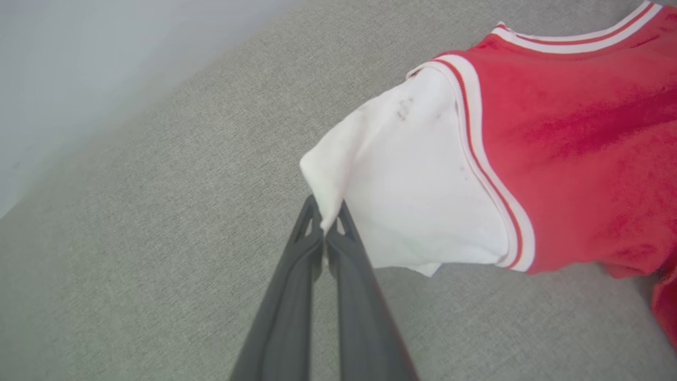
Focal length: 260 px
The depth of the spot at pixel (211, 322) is 17 cm.
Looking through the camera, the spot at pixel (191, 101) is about 24 cm away.
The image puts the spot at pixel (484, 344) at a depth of 15 cm.
